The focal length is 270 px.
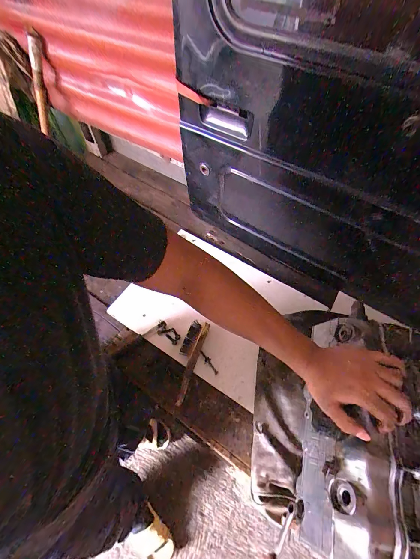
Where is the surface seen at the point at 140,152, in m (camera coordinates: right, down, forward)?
(-0.260, -0.475, 1.009)

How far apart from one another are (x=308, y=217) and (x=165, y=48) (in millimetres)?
491

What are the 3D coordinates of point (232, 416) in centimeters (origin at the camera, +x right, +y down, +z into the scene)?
(5.4, 32.8, 64.5)

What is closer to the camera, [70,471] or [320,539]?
[320,539]

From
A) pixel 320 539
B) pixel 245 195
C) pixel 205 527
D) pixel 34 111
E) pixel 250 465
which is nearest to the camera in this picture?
pixel 320 539

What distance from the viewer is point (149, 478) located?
111.4 cm

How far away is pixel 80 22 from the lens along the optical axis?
69.4cm

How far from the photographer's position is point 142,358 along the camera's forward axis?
2.348 feet

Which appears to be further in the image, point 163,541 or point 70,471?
point 163,541

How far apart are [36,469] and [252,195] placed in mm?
806

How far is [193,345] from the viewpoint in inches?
27.89

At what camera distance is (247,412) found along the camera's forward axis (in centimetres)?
63.8

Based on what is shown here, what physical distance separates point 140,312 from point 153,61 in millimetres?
627

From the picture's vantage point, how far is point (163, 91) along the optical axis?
69.6 cm

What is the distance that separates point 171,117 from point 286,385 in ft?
2.474

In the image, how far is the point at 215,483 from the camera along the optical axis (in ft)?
3.601

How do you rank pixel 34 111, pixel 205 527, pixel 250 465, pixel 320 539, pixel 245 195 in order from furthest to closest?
pixel 205 527 > pixel 34 111 > pixel 245 195 > pixel 250 465 > pixel 320 539

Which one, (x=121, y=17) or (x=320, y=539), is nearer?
(x=320, y=539)

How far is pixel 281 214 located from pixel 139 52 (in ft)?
1.725

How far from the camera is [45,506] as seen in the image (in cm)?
54.2

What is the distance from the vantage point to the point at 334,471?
13.86 inches

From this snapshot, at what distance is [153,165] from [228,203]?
0.407 metres

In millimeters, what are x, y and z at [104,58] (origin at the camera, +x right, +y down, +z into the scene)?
(-288, -602, 735)
